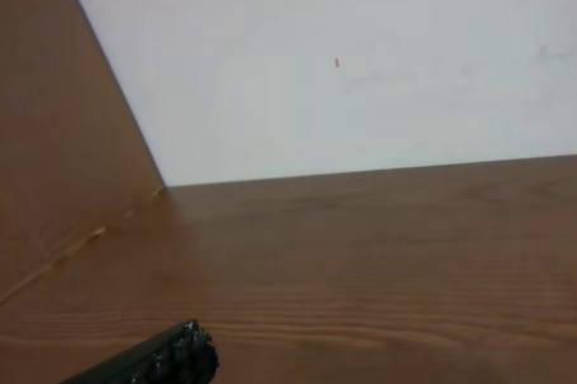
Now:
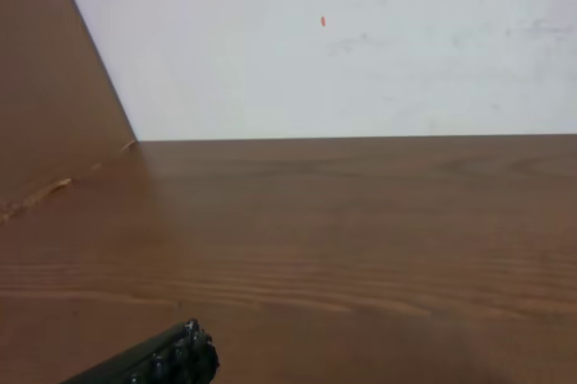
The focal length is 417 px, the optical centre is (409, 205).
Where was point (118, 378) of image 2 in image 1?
on the gripper
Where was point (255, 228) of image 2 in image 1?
[282, 267]
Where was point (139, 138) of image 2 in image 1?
[168, 184]
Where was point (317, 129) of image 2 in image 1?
[336, 165]
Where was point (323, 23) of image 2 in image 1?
[337, 64]
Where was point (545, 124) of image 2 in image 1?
[560, 146]
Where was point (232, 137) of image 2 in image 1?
[255, 177]
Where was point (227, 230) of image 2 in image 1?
[255, 269]
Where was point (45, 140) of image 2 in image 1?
[82, 193]
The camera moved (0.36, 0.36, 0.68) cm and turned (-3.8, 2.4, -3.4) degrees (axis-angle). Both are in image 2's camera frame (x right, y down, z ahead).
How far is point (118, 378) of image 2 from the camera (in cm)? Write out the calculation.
Same point in image 1: it moves with the camera, so can't triangulate
Depth: about 6.8 cm
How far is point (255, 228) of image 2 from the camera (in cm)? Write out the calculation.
Same point in image 1: (282, 267)
Lens distortion: small
Without the rotation = (282, 267) rotated by (3.8, -2.4, 3.4) degrees = (261, 231)
Disparity in x = 261 - 255 = 6 px, too small to triangulate
Depth: about 43.1 cm
